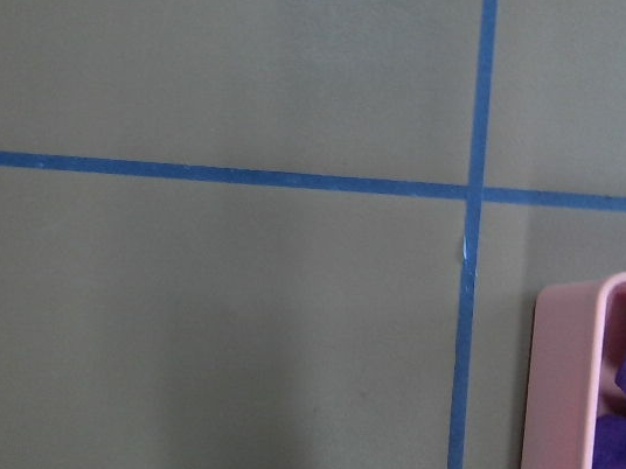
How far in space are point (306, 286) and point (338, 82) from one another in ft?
0.452

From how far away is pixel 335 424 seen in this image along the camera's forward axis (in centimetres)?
35.1

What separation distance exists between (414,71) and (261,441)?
26.5 cm

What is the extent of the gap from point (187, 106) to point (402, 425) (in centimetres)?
25.4

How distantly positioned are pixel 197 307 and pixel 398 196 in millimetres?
152

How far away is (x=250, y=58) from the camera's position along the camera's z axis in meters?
0.365

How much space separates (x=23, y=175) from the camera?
0.367 meters

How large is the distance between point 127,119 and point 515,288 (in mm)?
281

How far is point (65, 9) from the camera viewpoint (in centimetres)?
37.2

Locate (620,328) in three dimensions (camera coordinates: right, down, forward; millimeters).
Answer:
(201, 61, 344)

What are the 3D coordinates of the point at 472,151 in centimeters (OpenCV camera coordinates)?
(10.6, -5.6, 35.7)

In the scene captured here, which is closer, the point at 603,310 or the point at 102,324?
the point at 603,310

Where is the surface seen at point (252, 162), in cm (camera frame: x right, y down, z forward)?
(-4.0, -4.8, 36.2)

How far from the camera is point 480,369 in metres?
0.350

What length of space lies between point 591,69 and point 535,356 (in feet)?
0.639

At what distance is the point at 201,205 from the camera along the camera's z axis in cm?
36.2

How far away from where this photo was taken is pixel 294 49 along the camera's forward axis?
36.5 cm

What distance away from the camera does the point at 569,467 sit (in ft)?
0.871

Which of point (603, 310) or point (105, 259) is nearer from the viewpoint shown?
point (603, 310)

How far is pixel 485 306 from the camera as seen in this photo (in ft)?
1.153
